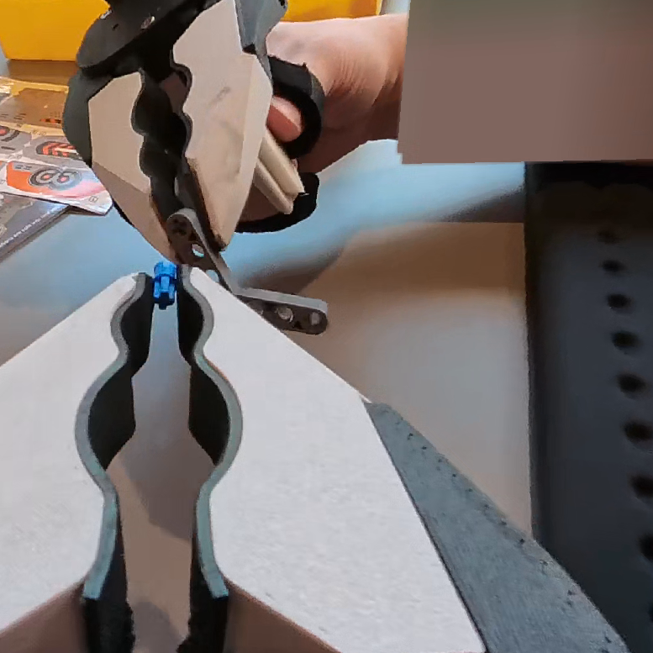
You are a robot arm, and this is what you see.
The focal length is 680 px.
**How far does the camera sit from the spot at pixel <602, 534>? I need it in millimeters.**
229 millimeters.

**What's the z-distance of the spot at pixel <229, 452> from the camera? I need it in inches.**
3 inches.

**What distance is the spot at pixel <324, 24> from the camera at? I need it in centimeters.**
29 centimeters.

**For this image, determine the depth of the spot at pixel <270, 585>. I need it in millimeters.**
71 millimeters.

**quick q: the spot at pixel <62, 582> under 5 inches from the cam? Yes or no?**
Yes.

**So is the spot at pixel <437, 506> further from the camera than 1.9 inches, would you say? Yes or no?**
Yes.

